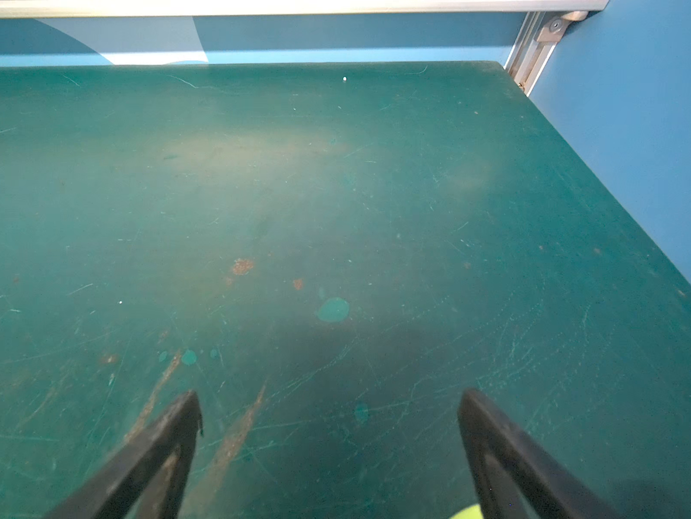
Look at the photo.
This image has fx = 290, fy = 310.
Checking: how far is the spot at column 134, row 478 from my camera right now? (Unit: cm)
6.7 centimetres.

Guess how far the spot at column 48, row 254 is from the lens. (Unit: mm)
185 millimetres.

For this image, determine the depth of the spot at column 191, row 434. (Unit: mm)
94 millimetres.

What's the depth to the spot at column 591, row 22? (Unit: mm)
286 millimetres.

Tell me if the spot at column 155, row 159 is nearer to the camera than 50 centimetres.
Yes.

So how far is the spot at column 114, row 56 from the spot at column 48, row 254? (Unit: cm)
28.7 centimetres.

